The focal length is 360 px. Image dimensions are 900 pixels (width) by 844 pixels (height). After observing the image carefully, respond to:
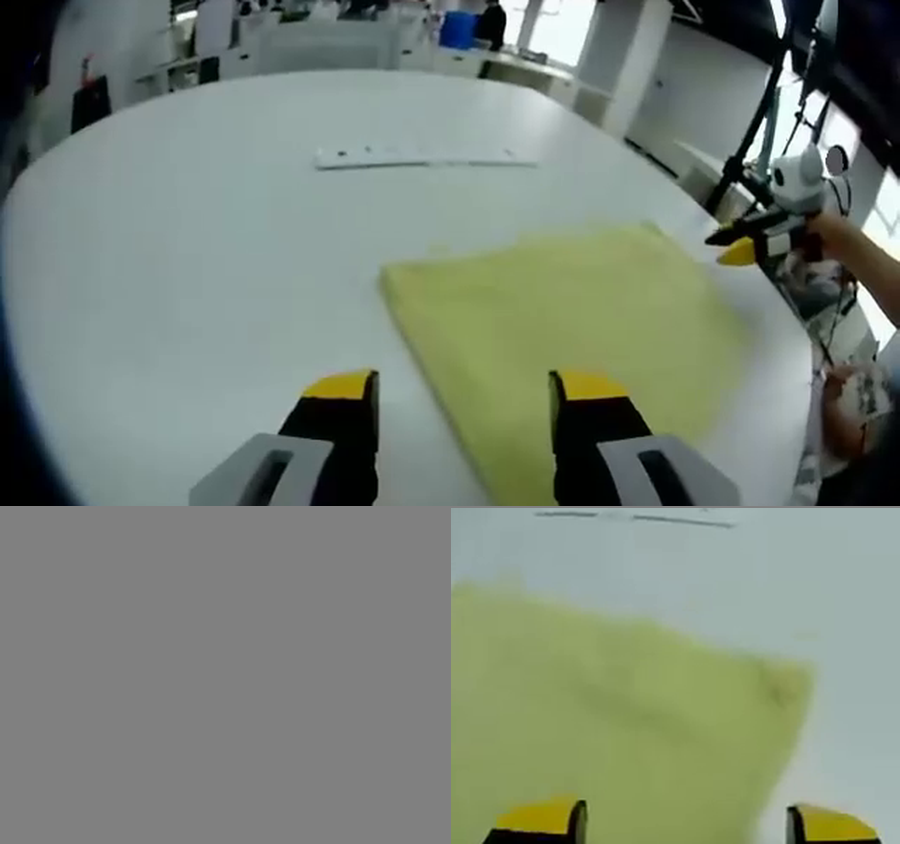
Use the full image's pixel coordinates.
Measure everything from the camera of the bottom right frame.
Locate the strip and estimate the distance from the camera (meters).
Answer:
(633, 517), 0.362 meters

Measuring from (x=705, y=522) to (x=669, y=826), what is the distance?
277mm

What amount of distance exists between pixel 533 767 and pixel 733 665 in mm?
134

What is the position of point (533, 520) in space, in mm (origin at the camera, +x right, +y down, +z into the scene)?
(-194, -205, 424)

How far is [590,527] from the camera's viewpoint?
1.216 feet

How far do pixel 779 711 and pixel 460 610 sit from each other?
1.035 ft

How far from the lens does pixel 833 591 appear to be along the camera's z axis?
238 millimetres

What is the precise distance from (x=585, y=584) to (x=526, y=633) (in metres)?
0.070

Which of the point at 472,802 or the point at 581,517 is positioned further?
the point at 581,517

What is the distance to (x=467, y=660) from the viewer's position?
0.262 meters

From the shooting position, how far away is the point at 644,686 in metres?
0.216

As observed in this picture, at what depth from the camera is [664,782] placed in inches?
6.99

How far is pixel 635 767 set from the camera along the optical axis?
0.605 feet

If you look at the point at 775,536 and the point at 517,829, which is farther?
the point at 775,536

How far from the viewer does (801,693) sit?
7.74 inches

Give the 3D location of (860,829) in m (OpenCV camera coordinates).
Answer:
(0.049, 0.042, 0.081)

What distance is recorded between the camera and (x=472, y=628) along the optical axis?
290 mm

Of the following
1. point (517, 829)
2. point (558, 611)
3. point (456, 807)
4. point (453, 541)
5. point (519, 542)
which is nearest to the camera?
point (517, 829)
